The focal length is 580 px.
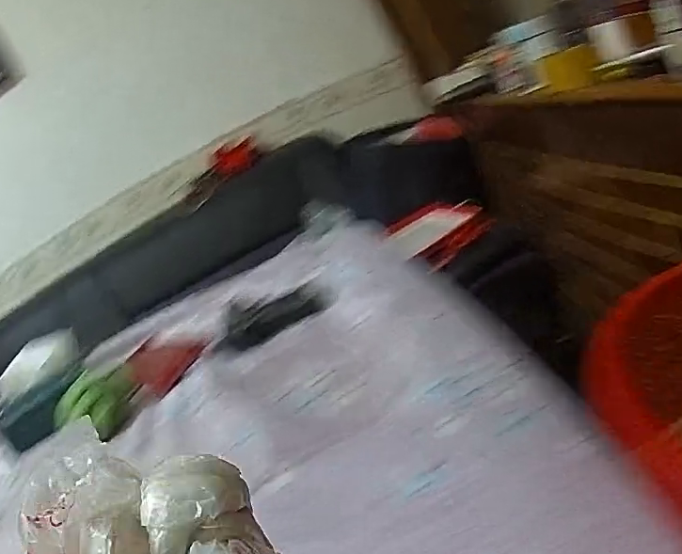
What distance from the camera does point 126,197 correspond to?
1822 mm

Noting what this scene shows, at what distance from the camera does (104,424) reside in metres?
0.509

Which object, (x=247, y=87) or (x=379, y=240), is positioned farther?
(x=247, y=87)

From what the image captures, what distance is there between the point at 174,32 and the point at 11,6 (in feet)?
1.924

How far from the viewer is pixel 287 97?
182.8cm

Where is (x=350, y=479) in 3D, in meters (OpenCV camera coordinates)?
(0.006, 0.109, 0.302)

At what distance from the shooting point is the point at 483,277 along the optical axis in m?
1.164

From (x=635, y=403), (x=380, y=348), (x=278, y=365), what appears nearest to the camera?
(x=635, y=403)

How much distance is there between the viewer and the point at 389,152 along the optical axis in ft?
4.522

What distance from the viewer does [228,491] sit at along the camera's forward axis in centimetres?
11.9

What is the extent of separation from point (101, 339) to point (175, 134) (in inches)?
27.73

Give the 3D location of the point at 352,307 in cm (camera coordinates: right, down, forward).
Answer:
(1.0, 2.8, 54.8)

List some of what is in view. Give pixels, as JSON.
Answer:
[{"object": "bunched clear plastic bag", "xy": [166, 536]}]

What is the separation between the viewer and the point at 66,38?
1674 millimetres

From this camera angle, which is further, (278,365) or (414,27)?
(414,27)

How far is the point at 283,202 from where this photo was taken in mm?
1659

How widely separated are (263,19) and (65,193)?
34.31 inches

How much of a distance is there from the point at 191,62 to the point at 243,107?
229 mm
